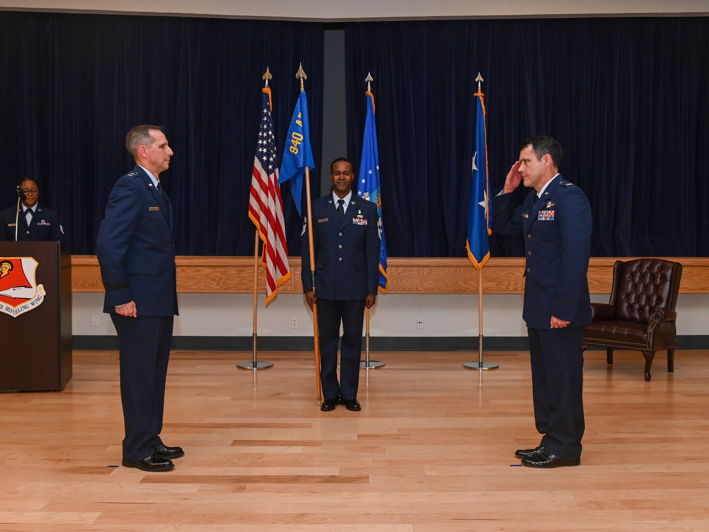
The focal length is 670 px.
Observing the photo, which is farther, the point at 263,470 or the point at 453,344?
the point at 453,344

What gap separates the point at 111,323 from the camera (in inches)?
266

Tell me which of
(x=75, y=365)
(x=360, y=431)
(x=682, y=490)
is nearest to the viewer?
(x=682, y=490)

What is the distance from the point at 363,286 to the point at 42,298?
233 centimetres

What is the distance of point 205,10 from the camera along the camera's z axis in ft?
21.6

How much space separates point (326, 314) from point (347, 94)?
3063mm

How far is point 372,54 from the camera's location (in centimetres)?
685

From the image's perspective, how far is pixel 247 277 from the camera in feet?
20.9

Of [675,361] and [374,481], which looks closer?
[374,481]

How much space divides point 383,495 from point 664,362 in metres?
4.34

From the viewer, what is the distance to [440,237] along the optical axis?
6956mm

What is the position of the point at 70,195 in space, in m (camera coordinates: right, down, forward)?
(-2.92, -0.73, 6.86)

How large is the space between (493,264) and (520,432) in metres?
2.68

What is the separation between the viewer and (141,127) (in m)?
3.26

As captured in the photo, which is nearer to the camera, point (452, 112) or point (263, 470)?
point (263, 470)

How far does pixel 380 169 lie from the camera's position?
6917 mm

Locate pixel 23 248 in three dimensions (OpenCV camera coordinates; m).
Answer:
(-2.38, -0.13, 4.79)

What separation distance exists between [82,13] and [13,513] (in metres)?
5.46

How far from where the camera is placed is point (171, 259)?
3.33 meters

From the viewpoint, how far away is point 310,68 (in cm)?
680

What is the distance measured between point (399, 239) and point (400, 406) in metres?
2.62

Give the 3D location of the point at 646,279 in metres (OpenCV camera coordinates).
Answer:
(2.65, 0.13, 6.11)

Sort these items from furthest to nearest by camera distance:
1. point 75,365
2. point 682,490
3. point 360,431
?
point 75,365 → point 360,431 → point 682,490
